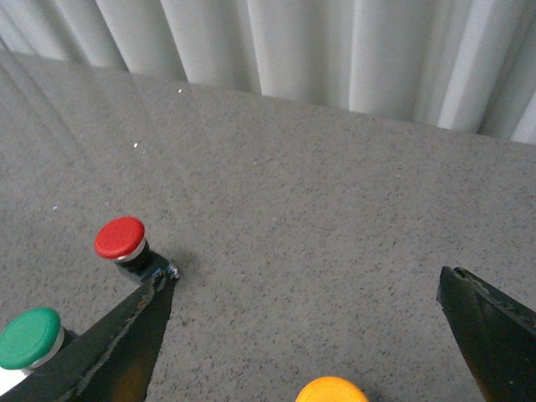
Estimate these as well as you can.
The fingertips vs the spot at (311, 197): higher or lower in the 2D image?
lower
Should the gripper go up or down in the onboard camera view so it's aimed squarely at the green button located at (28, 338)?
down
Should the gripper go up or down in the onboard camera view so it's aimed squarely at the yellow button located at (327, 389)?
down
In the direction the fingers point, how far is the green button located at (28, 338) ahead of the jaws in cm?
5.6 centimeters
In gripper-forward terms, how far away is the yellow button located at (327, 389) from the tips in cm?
2.1 centimeters
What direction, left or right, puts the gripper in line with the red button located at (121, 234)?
left
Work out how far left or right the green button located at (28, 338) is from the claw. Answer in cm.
15.2 centimeters to the left
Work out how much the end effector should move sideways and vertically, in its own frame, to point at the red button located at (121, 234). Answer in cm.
11.7 centimeters to the left / 7.3 centimeters down
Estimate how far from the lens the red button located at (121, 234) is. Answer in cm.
24.6 centimeters
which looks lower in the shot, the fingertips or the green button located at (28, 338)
the green button located at (28, 338)
